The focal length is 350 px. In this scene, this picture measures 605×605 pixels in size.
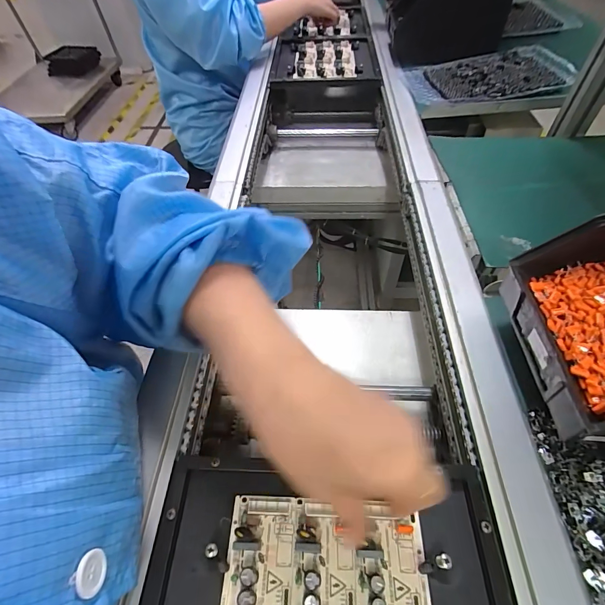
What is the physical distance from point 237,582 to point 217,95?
38.45 inches

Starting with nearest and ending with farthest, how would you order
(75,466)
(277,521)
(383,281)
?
1. (75,466)
2. (277,521)
3. (383,281)

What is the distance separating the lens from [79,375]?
209 mm

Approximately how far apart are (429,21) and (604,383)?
28.96 inches

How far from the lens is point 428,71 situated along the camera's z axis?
2.143 ft

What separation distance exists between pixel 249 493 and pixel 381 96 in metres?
0.73

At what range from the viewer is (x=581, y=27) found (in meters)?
0.67

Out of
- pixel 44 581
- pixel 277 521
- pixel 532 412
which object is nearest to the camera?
pixel 44 581

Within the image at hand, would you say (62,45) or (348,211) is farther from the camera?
(62,45)

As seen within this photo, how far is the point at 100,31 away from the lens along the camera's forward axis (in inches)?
79.25

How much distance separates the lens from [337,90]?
867mm

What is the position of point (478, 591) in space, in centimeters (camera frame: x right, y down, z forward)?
(11.6, 19.1, 22.9)

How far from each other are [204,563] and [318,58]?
0.89 meters

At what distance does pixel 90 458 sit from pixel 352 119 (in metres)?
0.79

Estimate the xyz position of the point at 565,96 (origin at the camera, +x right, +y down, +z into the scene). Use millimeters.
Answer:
(412, -322, 542)

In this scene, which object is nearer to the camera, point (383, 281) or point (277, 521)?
point (277, 521)

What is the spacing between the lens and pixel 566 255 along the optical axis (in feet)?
0.94

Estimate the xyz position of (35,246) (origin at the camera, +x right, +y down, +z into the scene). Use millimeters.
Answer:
(-160, -34, 208)

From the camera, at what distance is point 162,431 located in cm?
28.5

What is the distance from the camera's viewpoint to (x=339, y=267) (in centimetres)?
133.8

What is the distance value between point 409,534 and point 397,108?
61.8 centimetres

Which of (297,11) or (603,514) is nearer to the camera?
(603,514)

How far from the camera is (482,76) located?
606 mm
